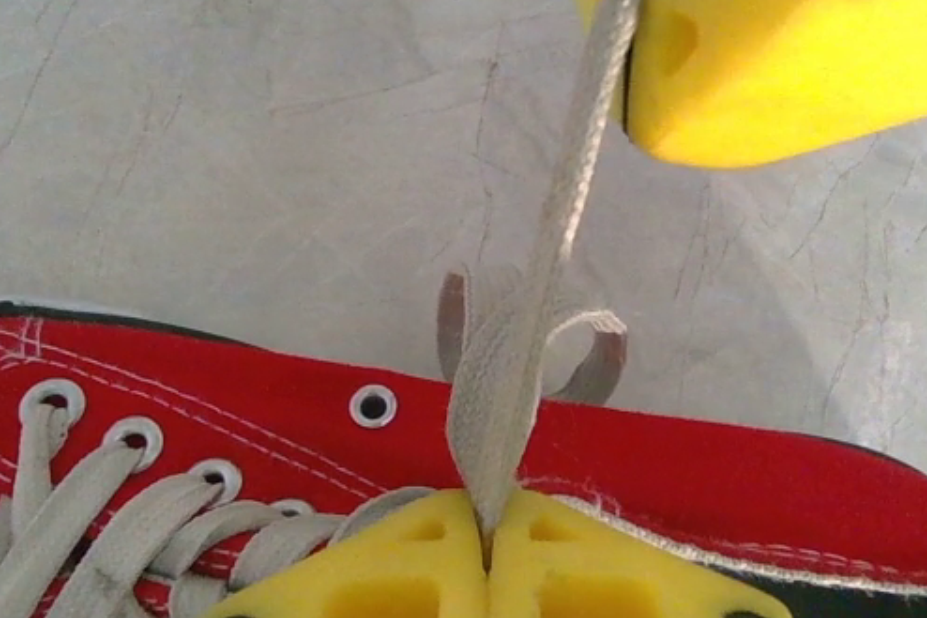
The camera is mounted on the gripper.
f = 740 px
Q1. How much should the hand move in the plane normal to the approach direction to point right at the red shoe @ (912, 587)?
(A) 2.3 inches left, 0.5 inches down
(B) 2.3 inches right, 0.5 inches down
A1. (B)

